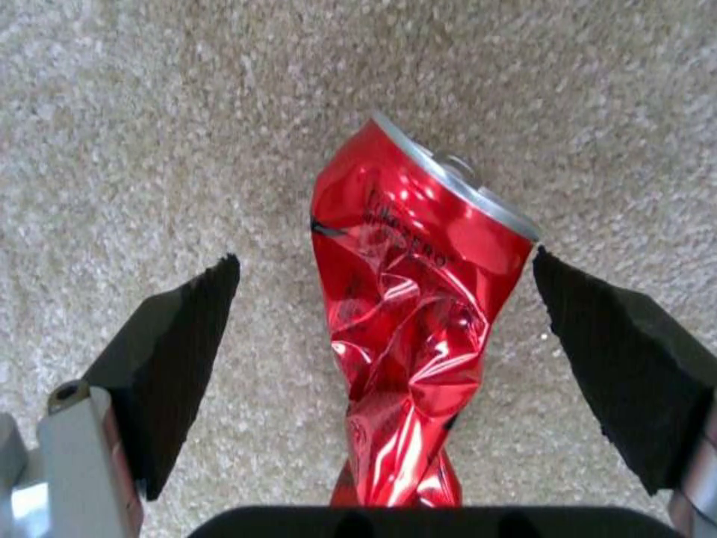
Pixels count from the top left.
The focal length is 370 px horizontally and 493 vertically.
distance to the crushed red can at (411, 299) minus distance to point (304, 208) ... -45 mm
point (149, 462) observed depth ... 76 mm
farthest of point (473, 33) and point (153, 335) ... point (473, 33)
